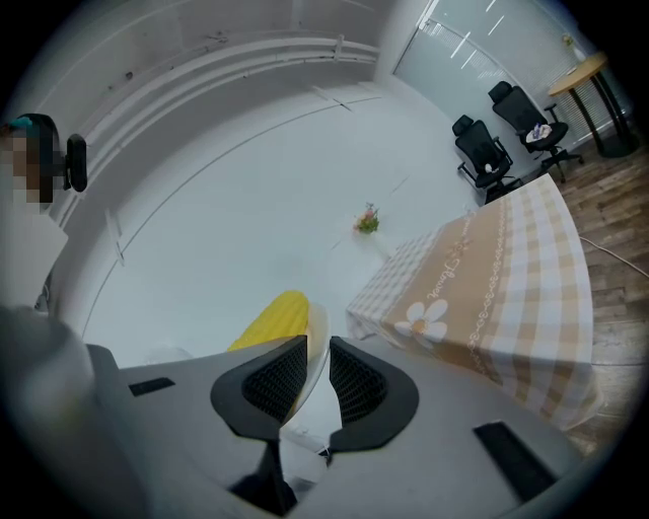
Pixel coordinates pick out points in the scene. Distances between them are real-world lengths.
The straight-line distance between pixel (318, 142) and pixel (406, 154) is 89 cm.
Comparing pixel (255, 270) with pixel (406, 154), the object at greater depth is pixel (406, 154).
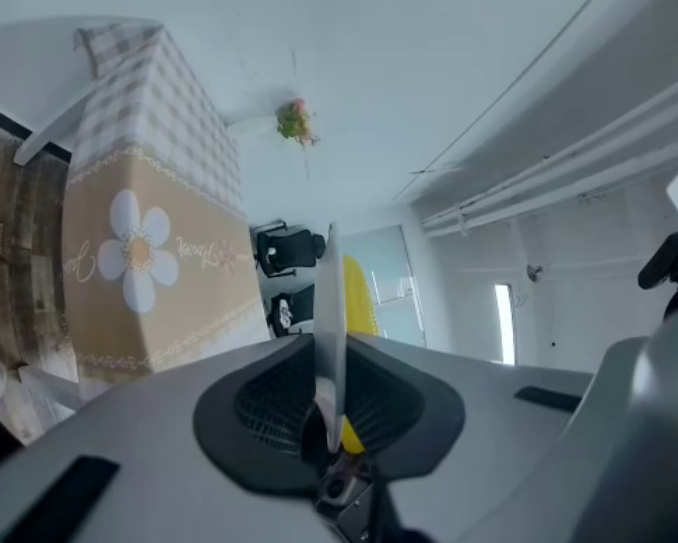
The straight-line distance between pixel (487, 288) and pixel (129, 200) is 388 cm.
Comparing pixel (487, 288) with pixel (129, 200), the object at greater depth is pixel (487, 288).
